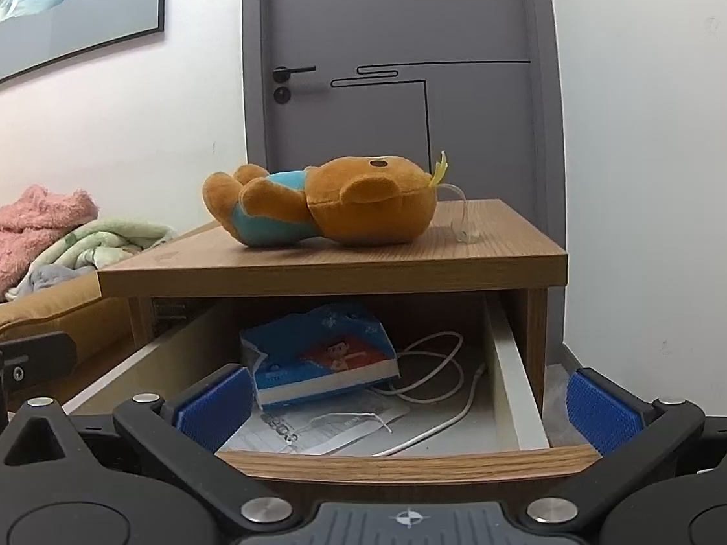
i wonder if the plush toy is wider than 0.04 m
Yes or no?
Yes
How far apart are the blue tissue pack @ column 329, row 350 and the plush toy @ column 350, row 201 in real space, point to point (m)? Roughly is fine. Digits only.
0.14
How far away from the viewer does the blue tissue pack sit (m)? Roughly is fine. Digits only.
0.42
